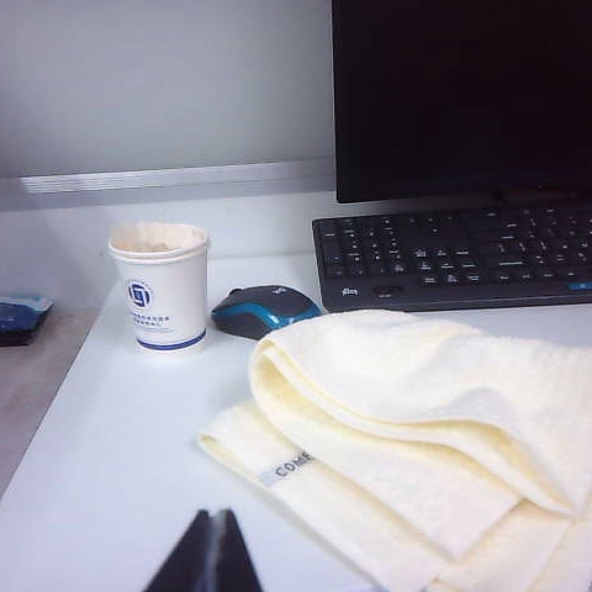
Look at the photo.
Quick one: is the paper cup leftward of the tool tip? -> Yes.
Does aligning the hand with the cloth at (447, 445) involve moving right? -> Yes.
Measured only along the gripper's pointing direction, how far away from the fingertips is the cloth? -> Roughly 15.1 centimeters.
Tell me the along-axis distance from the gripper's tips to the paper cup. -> 28.6 centimeters in the pointing direction.
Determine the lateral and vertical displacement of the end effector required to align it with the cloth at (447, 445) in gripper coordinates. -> Go 9.7 centimeters to the right and 12.6 centimeters down.
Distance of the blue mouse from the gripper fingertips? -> I estimate 35.3 centimeters.
